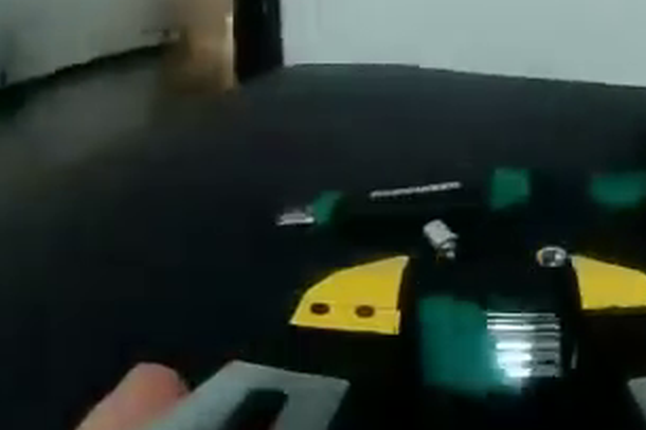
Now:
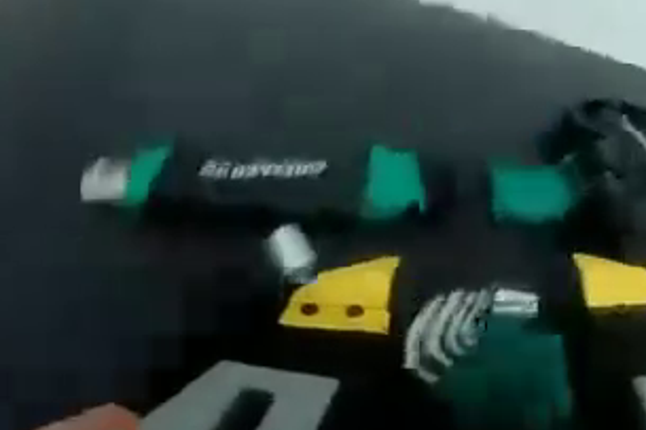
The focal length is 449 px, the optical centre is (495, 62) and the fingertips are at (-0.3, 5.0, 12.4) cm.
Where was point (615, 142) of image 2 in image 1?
out of view
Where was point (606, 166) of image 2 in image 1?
out of view
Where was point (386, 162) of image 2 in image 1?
[504, 178]
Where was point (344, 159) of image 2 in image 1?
[478, 179]
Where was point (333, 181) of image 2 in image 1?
[467, 193]
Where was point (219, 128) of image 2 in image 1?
[388, 170]
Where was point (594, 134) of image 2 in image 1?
out of view
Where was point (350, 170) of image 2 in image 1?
[482, 185]
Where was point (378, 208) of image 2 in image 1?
[496, 207]
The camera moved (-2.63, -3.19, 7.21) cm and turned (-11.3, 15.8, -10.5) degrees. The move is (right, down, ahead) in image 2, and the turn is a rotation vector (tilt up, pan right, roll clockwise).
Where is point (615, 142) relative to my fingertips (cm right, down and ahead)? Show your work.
Same point in image 1: out of view, so can't triangulate
Estimated depth ≈ 21.8 cm
Right of the camera ≈ 6.0 cm
Down from the camera ≈ 4.1 cm
From the fingertips = (right, down, depth) − fingertips = (6.0, 4.1, 21.8) − (-0.3, 5.0, 12.4) = (6.3, -0.9, 9.4) cm
Between the fingers? no
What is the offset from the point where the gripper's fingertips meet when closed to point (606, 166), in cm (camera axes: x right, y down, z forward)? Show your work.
Same point in image 1: out of view, so can't triangulate
Estimated depth ≈ 19.5 cm
Right of the camera ≈ 5.0 cm
Down from the camera ≈ 4.7 cm
From the fingertips = (right, down, depth) − fingertips = (5.0, 4.7, 19.5) − (-0.3, 5.0, 12.4) = (5.3, -0.3, 7.1) cm
Between the fingers? no
